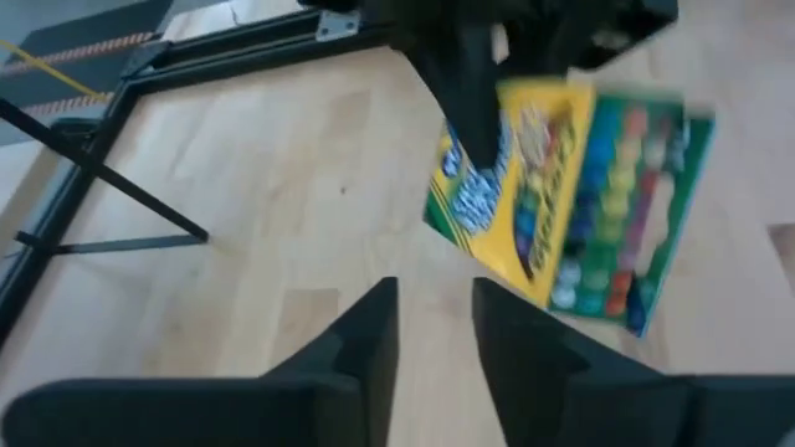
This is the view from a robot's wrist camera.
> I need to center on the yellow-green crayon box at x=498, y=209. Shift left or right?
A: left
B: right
B
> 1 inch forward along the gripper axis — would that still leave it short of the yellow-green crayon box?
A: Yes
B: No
A
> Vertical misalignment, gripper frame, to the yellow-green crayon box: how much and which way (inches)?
up 0.4 inches
